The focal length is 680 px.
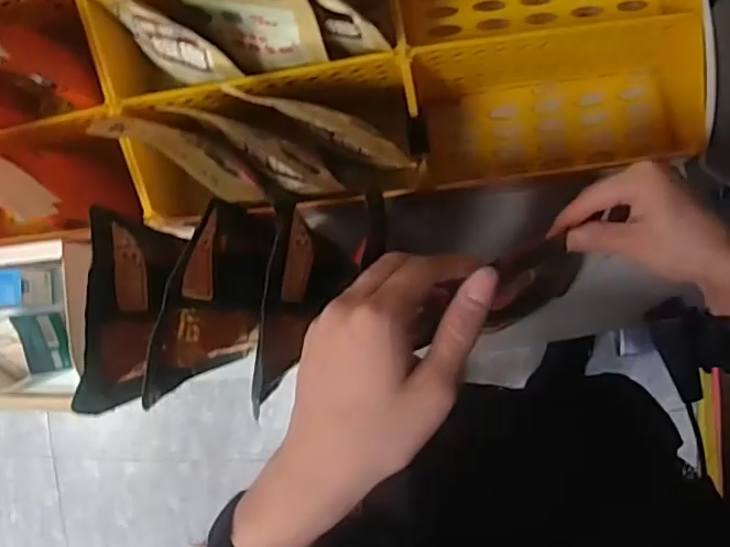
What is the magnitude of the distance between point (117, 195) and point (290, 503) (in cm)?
37.8

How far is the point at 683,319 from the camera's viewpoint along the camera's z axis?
1.397 feet

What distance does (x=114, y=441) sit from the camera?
1.628 metres

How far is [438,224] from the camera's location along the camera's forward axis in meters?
0.646

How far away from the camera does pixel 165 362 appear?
19.44 inches

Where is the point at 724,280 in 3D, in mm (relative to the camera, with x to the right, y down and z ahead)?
(231, 12, 390)

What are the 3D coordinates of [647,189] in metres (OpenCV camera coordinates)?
(0.184, -0.049, 0.409)

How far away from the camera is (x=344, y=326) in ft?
1.046

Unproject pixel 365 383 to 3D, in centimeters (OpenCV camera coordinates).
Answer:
(0.1, 5.1, 31.2)

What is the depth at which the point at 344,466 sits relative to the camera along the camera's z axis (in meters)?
0.311

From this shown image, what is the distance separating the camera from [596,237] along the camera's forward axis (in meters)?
0.432

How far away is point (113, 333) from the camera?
50.4 centimetres

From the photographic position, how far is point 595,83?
0.630 m
